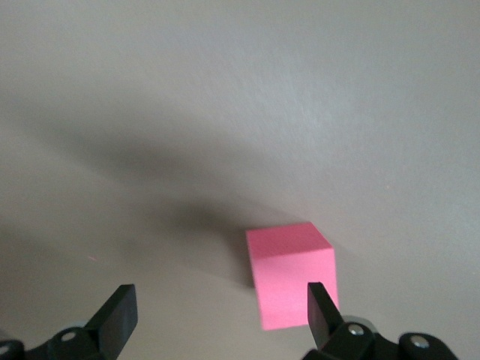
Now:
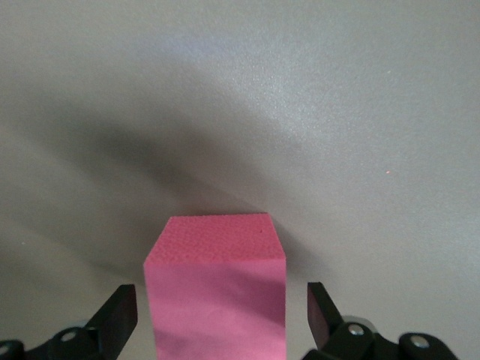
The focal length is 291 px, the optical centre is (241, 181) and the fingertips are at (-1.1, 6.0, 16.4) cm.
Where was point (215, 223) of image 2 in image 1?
[280, 232]
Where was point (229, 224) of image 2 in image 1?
[288, 231]
